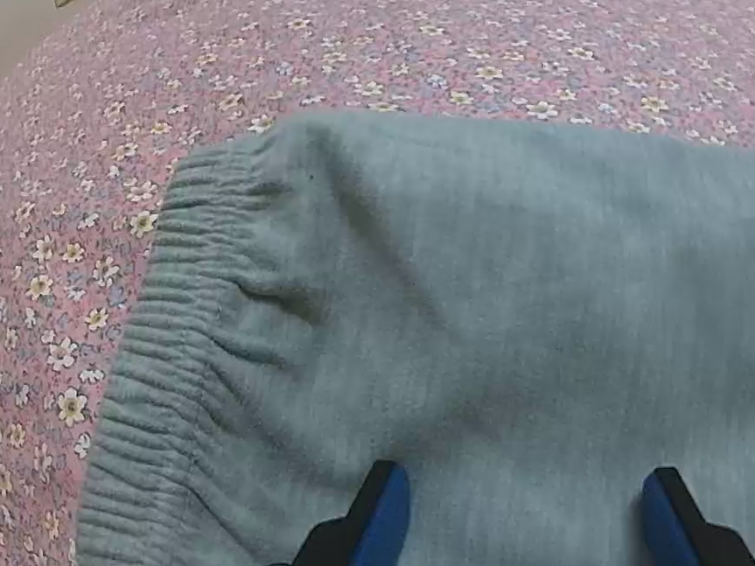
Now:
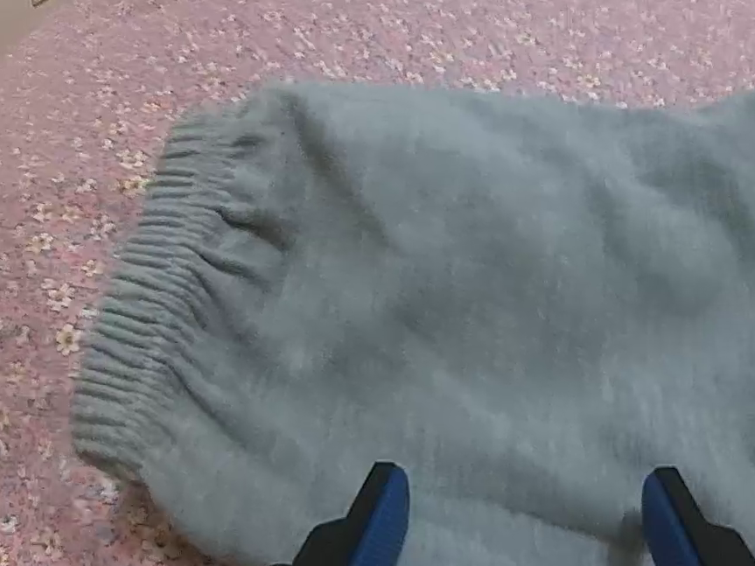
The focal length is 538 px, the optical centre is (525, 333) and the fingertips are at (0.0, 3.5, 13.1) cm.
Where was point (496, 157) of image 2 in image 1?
[568, 210]
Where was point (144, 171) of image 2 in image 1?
[153, 204]
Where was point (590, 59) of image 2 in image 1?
[653, 78]
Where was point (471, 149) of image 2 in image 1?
[539, 200]
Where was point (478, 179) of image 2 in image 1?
[549, 241]
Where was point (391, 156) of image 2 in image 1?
[445, 214]
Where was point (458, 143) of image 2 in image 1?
[523, 193]
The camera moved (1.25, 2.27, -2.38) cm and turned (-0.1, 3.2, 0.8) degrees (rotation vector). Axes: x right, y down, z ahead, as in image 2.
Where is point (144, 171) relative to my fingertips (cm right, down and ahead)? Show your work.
In image 1: (153, 204)
Lens distortion: too large to triangulate
Estimated depth ≈ 18.2 cm
Right of the camera ≈ -16.5 cm
Down from the camera ≈ -7.0 cm
From the fingertips = (right, down, depth) - fingertips = (-16.5, -7.0, 18.2) - (0.0, 3.5, 13.1) = (-16.5, -10.5, 5.1) cm
Between the fingers? no
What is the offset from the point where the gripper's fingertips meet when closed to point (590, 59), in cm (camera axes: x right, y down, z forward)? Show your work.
In image 1: (653, 78)
Lens distortion: too large to triangulate
Estimated depth ≈ 26.5 cm
Right of the camera ≈ 3.5 cm
Down from the camera ≈ -14.9 cm
From the fingertips = (right, down, depth) - fingertips = (3.5, -14.9, 26.5) - (0.0, 3.5, 13.1) = (3.5, -18.4, 13.4) cm
Between the fingers? no
